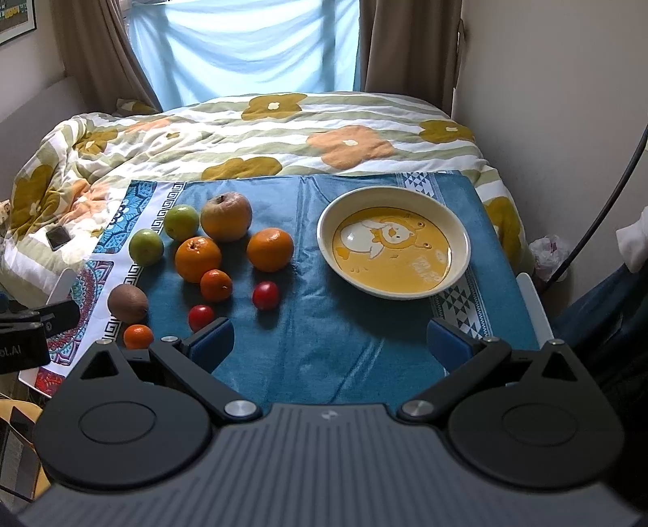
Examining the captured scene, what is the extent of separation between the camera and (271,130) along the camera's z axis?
1074 mm

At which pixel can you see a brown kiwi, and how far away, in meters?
(127, 303), 0.307 meters

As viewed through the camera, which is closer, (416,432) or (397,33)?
(416,432)

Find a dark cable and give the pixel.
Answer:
[607, 210]

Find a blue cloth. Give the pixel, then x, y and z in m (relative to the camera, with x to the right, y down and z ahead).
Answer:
(324, 324), at (-0.003, 0.084, 0.329)

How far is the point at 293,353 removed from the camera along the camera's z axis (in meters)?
0.306

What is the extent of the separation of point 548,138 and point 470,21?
77.1cm

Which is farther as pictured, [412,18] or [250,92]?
[250,92]

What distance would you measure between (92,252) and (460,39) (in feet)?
5.534

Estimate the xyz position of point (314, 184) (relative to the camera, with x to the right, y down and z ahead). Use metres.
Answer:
(-0.022, -0.111, 0.514)

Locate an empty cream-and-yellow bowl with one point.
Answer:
(457, 234)

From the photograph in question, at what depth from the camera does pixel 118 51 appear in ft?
3.666

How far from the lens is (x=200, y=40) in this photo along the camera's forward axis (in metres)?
1.287

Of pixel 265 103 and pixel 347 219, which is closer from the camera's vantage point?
pixel 347 219

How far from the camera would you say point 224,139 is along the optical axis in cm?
106.5

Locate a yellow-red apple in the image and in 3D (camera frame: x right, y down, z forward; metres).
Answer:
[226, 216], at (-0.134, -0.042, 0.384)

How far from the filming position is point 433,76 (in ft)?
4.503

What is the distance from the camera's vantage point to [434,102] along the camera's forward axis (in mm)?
1463

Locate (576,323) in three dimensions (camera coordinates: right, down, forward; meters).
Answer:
(0.424, 0.127, 0.371)

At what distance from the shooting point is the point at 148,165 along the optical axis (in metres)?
0.968

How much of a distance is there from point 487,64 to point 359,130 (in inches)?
27.52

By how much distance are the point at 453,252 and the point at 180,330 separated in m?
0.368
